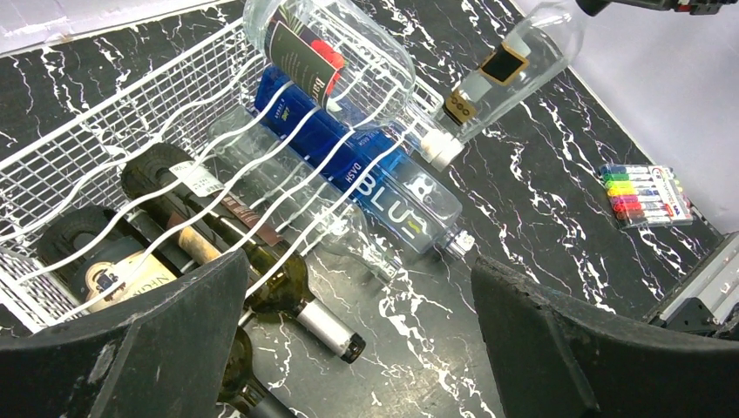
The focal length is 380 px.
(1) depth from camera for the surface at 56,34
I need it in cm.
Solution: 47.6 centimetres
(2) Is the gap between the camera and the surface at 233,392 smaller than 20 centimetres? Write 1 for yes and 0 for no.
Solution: 0
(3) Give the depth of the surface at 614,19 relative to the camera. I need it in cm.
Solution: 62.2 centimetres
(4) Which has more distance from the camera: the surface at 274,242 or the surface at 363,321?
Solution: the surface at 363,321
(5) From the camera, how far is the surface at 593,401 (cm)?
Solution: 7.0 centimetres
